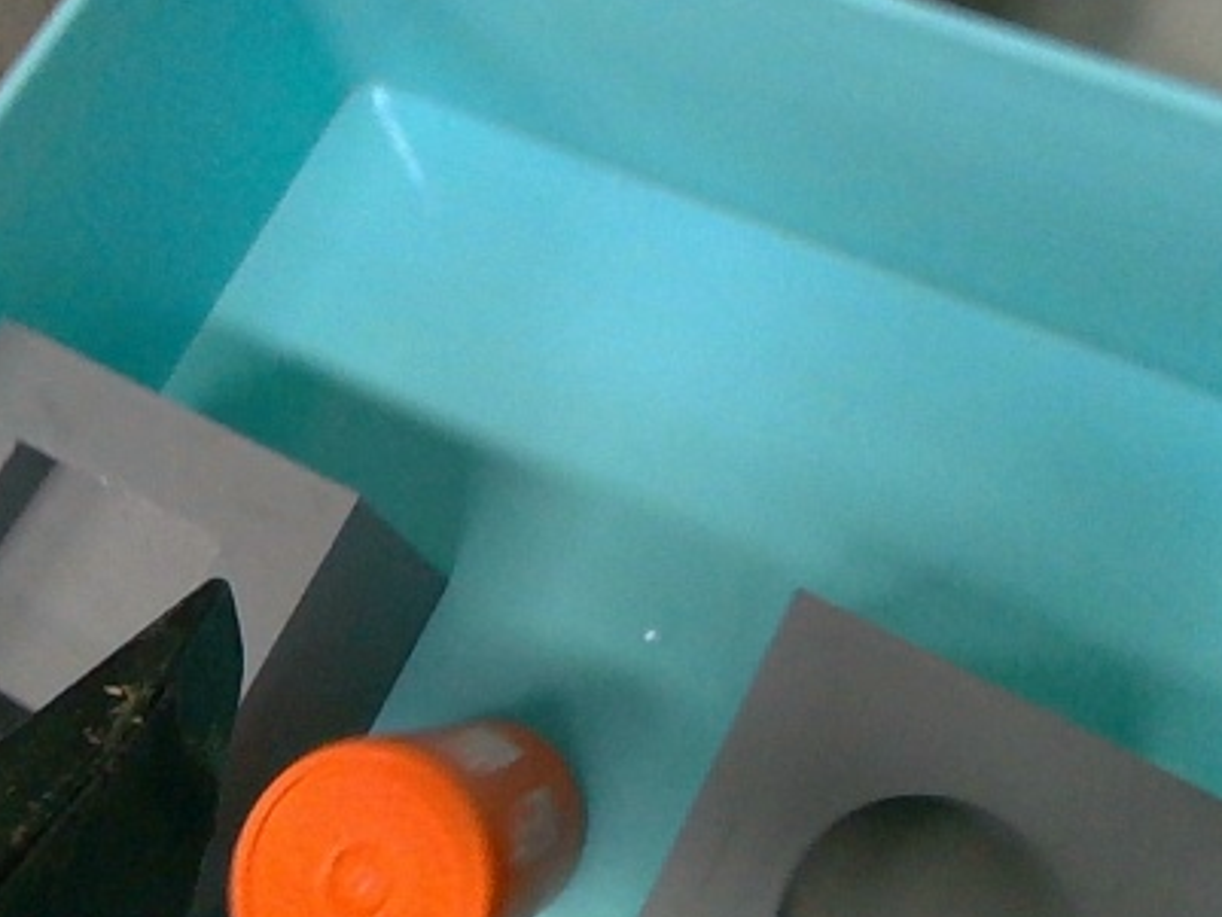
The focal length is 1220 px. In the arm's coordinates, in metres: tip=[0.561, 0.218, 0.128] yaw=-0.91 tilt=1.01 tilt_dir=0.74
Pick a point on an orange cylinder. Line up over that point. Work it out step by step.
Orange cylinder: pixel (367, 891)
Spot straight below the gripper: (731, 792)
Offset right in the image ≈ -0.060 m
Offset up in the image ≈ -0.017 m
Image right, in the arm's axes = (cos(yaw), sin(yaw)) = (cos(-0.91), sin(-0.91)) = (0.614, -0.790)
Image up, in the arm's axes = (-sin(yaw), cos(yaw)) = (0.790, 0.614)
Move = offset right · image right + offset up · image up = -0.060 · (0.614, -0.790) + (-0.017) · (0.790, 0.614) = (-0.050, 0.037) m
Target = tip + move = (0.561, 0.218) + (-0.050, 0.037) = (0.511, 0.255) m
Distance to move = √((-0.050)² + 0.037²) = 0.062 m
Lined up already (within 0.02 m)? 0.062 ≥ 0.02, so no
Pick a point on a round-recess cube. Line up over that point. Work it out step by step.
Round-recess cube: pixel (857, 741)
Spot straight below the gripper: (731, 792)
Offset right in the image ≈ 0.022 m
Offset up in the image ≈ 0.008 m
Image right, in the arm's axes = (cos(yaw), sin(yaw)) = (cos(-0.91), sin(-0.91)) = (0.614, -0.790)
Image up, in the arm's axes = (-sin(yaw), cos(yaw)) = (0.790, 0.614)
Move = offset right · image right + offset up · image up = 0.022 · (0.614, -0.790) + 0.008 · (0.790, 0.614) = (0.020, -0.012) m
Target = tip + move = (0.561, 0.218) + (0.020, -0.012) = (0.581, 0.206) m
Distance to move = √(0.020² + (-0.012)²) = 0.023 m
Lined up already (within 0.02 m)? 0.023 ≥ 0.02, so no
